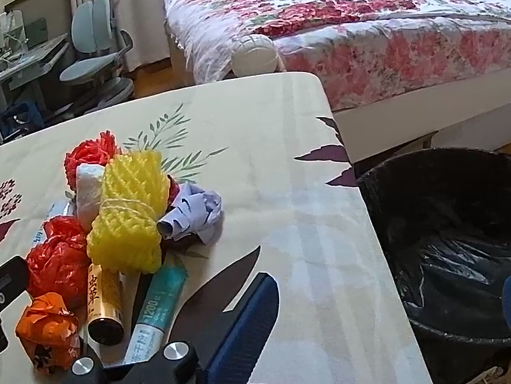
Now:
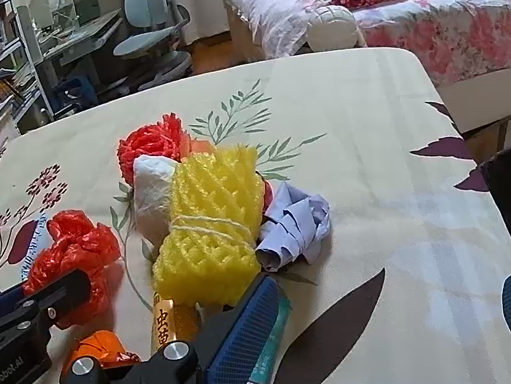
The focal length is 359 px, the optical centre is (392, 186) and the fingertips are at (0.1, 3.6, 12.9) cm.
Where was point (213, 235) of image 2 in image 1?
[127, 211]
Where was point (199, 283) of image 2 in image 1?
[117, 246]
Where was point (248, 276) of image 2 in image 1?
[151, 243]
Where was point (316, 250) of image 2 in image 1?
[209, 232]
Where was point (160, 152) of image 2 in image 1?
[97, 161]
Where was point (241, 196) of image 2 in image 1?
[148, 185]
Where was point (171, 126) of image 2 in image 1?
[107, 141]
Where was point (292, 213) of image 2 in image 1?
[187, 200]
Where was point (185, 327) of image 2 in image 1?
[109, 286]
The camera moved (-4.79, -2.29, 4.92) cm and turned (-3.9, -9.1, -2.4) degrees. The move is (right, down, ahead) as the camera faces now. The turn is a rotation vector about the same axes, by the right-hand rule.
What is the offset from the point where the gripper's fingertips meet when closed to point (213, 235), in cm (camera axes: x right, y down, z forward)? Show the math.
Same point in image 1: (127, 211)
Lens distortion: large, but it mostly cancels out here
With the camera's turn undone = (127, 211) rotated by (3.9, 9.1, 2.4) degrees = (206, 176)
Parallax in y = 176 - 235 = -59 px
Pixels from centre = 176 - 186 = -10 px
Depth = (focal length * move down - pixels from centre * move ahead) / parallax = (359 * (-2.29) - (-10) * 4.92) / (-59) = (-822.11 - (-49.2)) / (-59) = -772.91 / (-59) = 13.1 cm
Right of the camera: about -7.2 cm
Down from the camera: about 2.0 cm
Offset = (right, down, depth) - fingertips = (-7.2, 2.0, 13.1) - (0.1, 3.6, 12.9) = (-7.3, -1.6, 0.2) cm
Between the fingers? no
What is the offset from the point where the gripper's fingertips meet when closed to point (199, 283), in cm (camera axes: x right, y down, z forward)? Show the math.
Same point in image 1: (117, 246)
Lens distortion: large, but it mostly cancels out here
With the camera's turn undone = (117, 246) rotated by (3.9, 9.1, 2.4) degrees = (198, 207)
Parallax in y = 207 - 283 = -76 px
Pixels from centre = 207 - 186 = 21 px
Depth = (focal length * move down - pixels from centre * move ahead) / parallax = (359 * (-2.29) - 21 * 4.92) / (-76) = (-822.11 - 103.32) / (-76) = -925.43 / (-76) = 12.2 cm
Right of the camera: about -7.5 cm
Down from the camera: about 3.8 cm
Offset = (right, down, depth) - fingertips = (-7.5, 3.8, 12.2) - (0.1, 3.6, 12.9) = (-7.6, 0.2, -0.7) cm
Between the fingers? no
